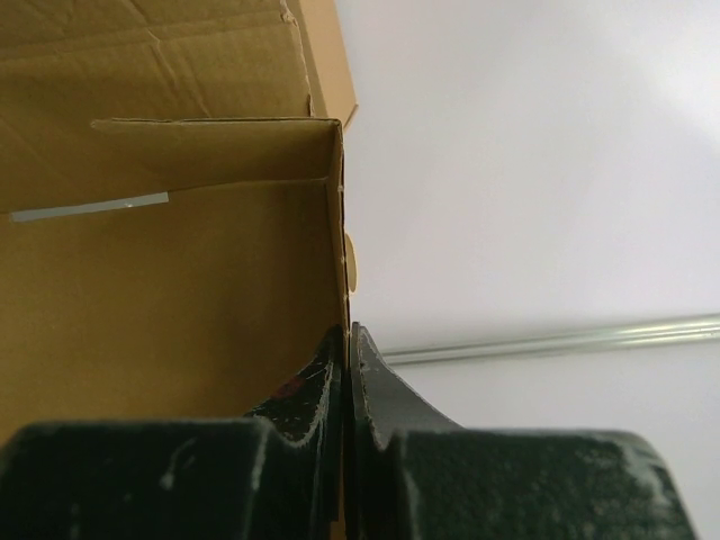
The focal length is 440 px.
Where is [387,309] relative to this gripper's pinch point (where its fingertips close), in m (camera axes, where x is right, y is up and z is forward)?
(0.055, -0.046, 0.665)

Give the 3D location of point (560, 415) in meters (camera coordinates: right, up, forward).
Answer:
(0.325, -0.230, 0.708)

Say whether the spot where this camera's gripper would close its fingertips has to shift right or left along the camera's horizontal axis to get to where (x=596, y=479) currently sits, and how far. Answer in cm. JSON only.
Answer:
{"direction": "right", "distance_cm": 2.1}

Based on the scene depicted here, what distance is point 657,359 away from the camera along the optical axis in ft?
2.578

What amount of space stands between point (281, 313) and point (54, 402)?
0.090 m

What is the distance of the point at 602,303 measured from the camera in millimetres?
772

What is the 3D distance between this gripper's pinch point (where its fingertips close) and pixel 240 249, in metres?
0.065

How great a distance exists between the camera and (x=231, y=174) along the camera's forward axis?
0.595 ft

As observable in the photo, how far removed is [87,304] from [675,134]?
71.9 centimetres

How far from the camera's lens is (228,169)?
0.581 ft

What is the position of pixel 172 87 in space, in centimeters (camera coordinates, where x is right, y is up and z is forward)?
(-6.5, 6.5, 15.2)

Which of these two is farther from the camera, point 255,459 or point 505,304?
point 505,304

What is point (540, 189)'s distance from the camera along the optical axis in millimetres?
658

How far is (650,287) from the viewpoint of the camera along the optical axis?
746mm

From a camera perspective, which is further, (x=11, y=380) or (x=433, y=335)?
(x=433, y=335)

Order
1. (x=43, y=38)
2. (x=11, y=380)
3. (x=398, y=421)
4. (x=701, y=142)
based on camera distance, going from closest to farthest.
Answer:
(x=398, y=421), (x=43, y=38), (x=11, y=380), (x=701, y=142)

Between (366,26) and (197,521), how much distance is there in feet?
2.021

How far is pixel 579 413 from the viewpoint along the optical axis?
0.711 metres

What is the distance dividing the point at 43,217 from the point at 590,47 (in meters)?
0.614

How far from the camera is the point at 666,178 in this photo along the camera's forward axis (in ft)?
2.084

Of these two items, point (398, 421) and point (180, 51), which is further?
point (180, 51)

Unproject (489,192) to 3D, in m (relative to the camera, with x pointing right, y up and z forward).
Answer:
(0.197, 0.123, 0.667)

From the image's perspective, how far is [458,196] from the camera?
67.4 centimetres

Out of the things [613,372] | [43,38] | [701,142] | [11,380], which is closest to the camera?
[43,38]

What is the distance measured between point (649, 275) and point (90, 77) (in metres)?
0.825

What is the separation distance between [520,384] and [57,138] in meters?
0.764

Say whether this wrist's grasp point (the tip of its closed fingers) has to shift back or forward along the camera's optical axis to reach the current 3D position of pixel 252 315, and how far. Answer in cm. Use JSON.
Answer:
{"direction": "forward", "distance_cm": 2.9}
